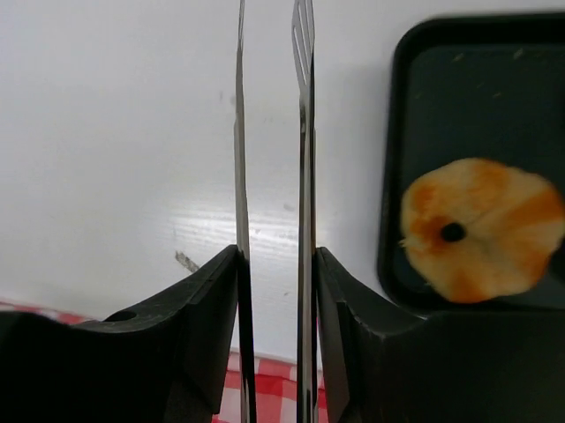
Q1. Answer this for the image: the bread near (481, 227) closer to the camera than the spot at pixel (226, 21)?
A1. yes

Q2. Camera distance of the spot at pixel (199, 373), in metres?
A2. 0.085 m

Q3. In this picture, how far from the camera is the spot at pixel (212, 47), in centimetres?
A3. 33.9 cm

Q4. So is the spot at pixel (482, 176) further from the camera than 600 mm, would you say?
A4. no

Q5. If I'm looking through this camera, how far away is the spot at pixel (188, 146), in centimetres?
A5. 34.3 cm

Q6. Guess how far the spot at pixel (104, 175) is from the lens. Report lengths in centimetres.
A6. 36.4 cm

